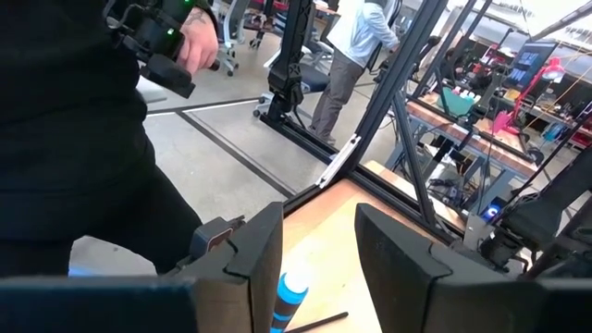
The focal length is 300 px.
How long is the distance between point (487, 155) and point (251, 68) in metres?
3.311

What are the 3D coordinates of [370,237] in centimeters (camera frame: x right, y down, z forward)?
(2.3, 2.2, 9.0)

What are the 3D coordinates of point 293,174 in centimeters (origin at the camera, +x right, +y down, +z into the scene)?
(-0.7, 7.9, 229.7)

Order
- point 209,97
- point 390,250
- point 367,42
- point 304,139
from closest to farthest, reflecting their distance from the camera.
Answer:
point 390,250
point 304,139
point 367,42
point 209,97

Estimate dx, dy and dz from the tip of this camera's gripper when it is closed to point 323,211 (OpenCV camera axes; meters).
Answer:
(0.046, 0.075, 0.484)

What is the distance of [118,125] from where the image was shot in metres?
0.408

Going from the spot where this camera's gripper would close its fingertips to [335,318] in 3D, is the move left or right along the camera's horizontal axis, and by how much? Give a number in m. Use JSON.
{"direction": "right", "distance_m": 0.044}

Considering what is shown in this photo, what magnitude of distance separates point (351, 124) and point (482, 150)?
5.722 feet

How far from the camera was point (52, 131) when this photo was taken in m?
0.338

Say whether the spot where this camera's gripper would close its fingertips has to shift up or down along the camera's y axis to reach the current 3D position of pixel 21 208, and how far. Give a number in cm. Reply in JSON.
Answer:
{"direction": "down", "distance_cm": 3.5}

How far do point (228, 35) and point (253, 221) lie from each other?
3.694m

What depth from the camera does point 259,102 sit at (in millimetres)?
3277

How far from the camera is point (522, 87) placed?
2445 mm

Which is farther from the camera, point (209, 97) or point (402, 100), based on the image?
point (209, 97)

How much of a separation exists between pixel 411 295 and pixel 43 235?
48.7cm

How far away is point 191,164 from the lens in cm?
196.3

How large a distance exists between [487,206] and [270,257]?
6.463 feet

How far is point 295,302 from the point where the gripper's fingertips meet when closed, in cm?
25.0

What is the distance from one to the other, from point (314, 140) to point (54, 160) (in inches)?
22.73

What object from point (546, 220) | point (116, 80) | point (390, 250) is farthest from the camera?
point (546, 220)

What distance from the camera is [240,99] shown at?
3.158m

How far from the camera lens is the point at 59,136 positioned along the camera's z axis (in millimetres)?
347

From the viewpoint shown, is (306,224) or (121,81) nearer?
(121,81)

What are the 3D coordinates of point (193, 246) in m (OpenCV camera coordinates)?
(-0.126, 0.103, 0.374)

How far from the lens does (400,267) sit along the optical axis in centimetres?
7.1

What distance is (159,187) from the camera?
0.534 meters

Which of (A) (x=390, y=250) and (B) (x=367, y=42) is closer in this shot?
(A) (x=390, y=250)
